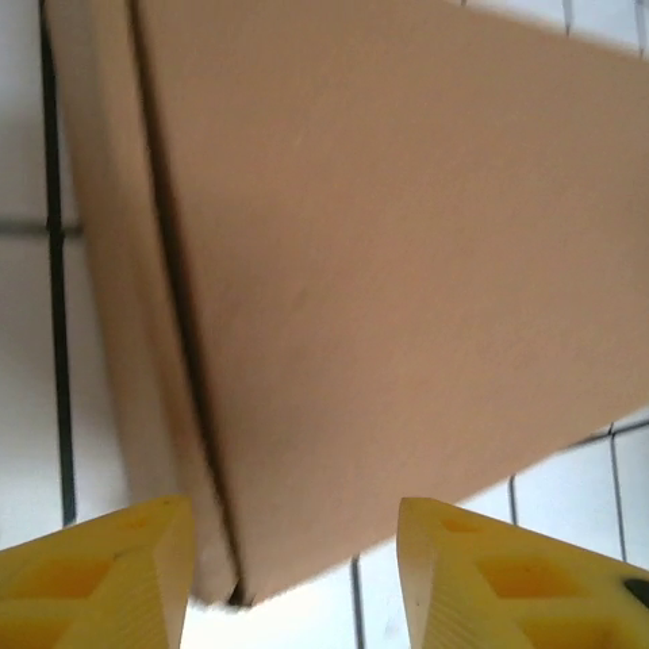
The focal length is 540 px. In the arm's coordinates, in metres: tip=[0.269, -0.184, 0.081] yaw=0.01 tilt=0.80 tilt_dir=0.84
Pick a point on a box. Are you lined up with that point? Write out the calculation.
Box: at (398, 271)
Spot straight below the gripper: (225, 496)
Offset right in the image ≈ 0.054 m
Offset up in the image ≈ 0.055 m
Image right, in the arm's axes = (cos(yaw), sin(yaw)) = (cos(0.01), sin(0.01)) = (1.000, 0.010)
Image up, in the arm's axes = (-sin(yaw), cos(yaw)) = (-0.010, 1.000)
Move = offset right × image right + offset up × image up = 0.054 × (1.000, 0.010) + 0.055 × (-0.010, 1.000) = (0.053, 0.056) m
New position = tip + move = (0.269, -0.184) + (0.053, 0.056) = (0.322, -0.128) m
Distance to move = √(0.053² + 0.056²) = 0.077 m
Lined up (within 0.02 m)? 0.077 ≥ 0.02, so no
